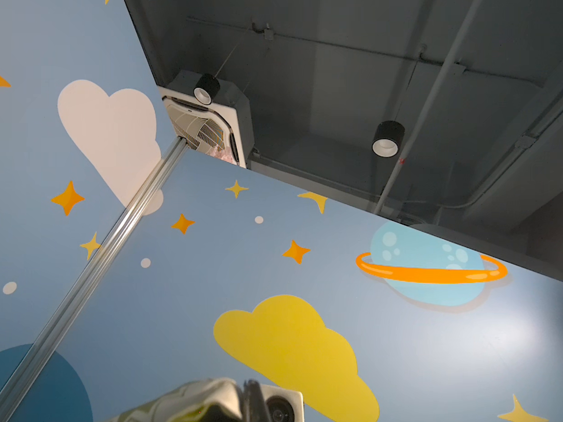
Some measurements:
Work out how far the spot at pixel (197, 257) is from the camera's viewpoint.
a: 139 centimeters
b: 267 centimeters
c: 72 centimeters
d: 515 centimeters
-> c
For this image, determine the depth of the spot at pixel (6, 299).
a: 50 centimeters
b: 124 centimeters
c: 79 centimeters
-> a
Estimate the real-world distance between the spot at pixel (401, 246) and the spot at pixel (197, 257).
a: 30 centimeters
b: 48 centimeters
c: 18 centimeters
d: 11 centimeters
-> b
